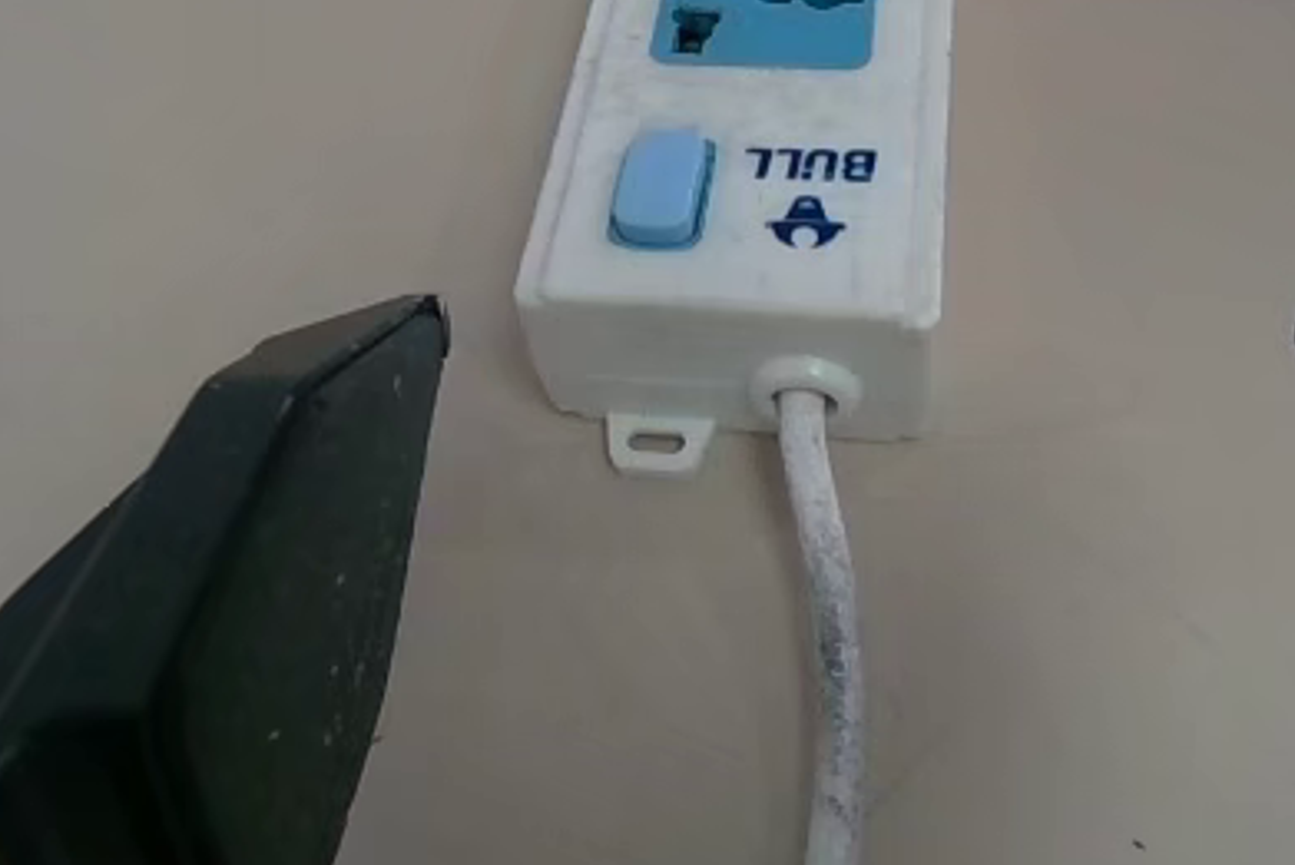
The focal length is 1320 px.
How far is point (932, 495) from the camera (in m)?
0.192
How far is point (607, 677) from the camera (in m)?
0.179
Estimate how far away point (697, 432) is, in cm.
19.1
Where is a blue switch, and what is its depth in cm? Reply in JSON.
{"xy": [660, 193], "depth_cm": 17.1}
